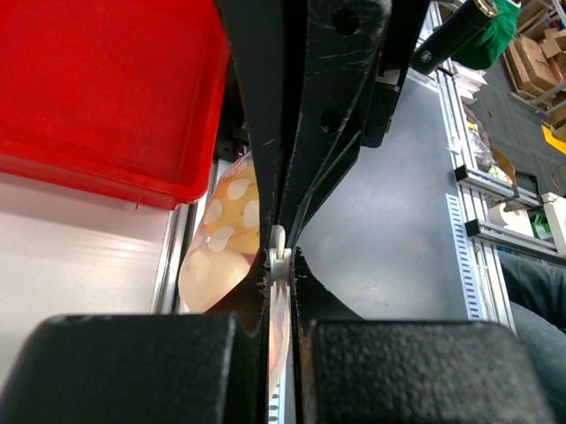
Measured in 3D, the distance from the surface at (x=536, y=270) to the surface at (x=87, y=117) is 103.1 cm.
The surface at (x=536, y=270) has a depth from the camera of 88.0 cm.
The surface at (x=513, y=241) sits 67.8 cm from the camera.
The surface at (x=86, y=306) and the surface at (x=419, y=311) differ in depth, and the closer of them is the surface at (x=86, y=306).
